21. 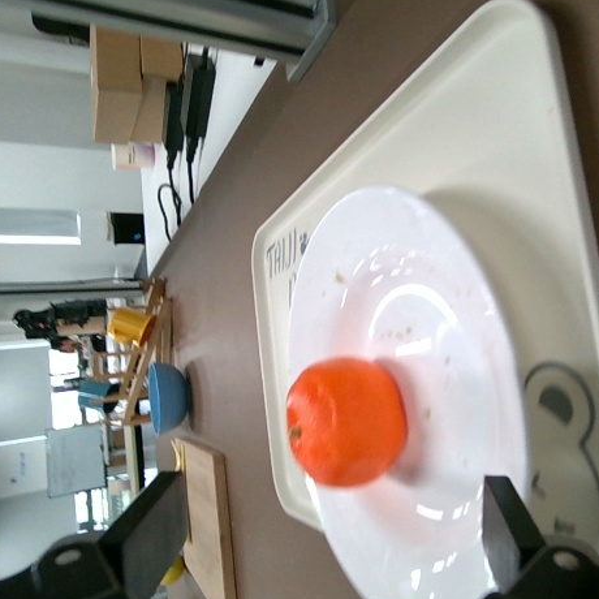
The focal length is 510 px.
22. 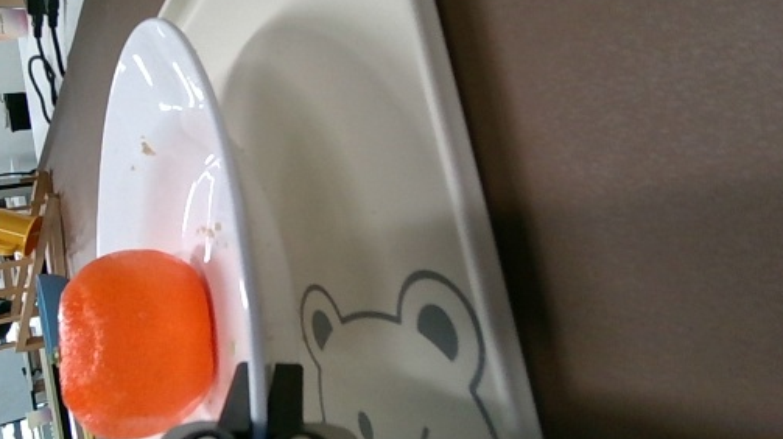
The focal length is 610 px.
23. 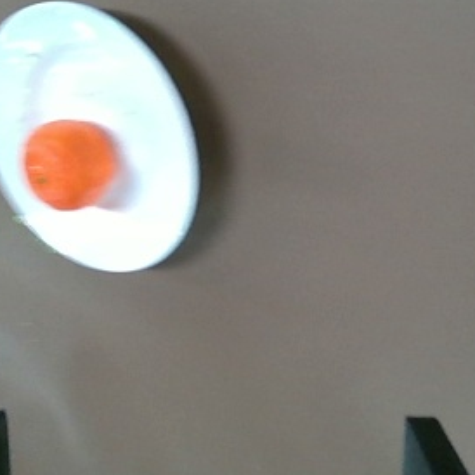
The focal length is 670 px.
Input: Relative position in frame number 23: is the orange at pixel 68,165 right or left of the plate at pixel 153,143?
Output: left
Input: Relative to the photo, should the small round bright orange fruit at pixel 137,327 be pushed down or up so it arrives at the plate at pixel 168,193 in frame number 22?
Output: up
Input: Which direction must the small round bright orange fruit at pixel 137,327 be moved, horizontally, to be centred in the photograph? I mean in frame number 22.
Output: right
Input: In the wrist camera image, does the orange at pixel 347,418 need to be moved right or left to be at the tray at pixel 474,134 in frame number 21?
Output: right
